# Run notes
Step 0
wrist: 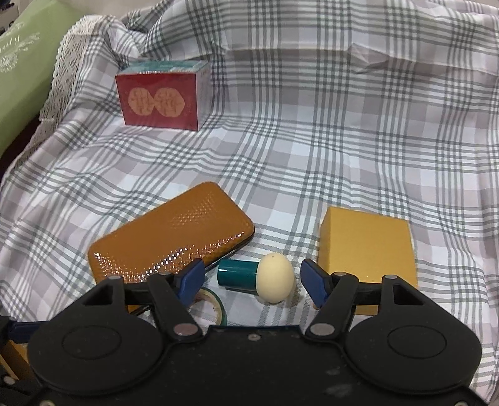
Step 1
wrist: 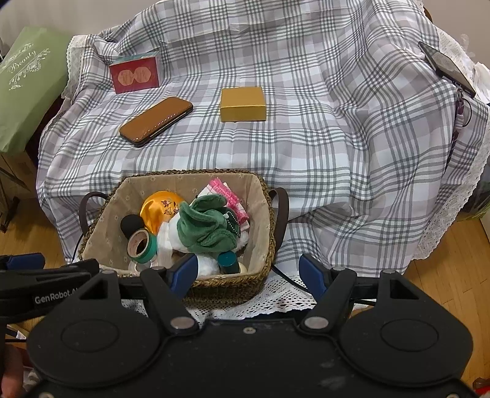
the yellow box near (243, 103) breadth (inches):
3
